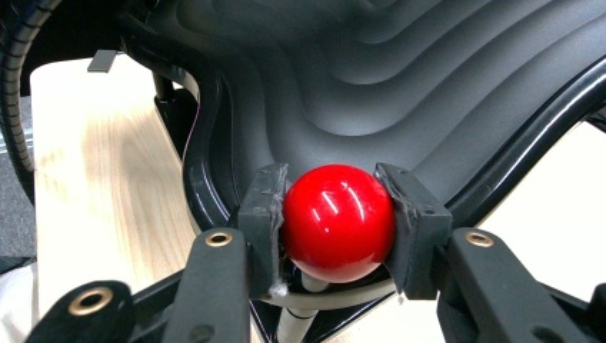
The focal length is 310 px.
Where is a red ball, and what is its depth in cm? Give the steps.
Location: (339, 217)
Edge pixels: (334, 282), (343, 167)
Size in pixels = √((343 - 334)² + (282 - 167)²) = 115 px
Real size ≈ 3.0 cm
Depth = focal length × real size / size in pixels = 310 × 3.0 / 115 = 8.1 cm
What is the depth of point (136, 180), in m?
0.252
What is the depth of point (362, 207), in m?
0.077
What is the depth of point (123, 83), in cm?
33.2
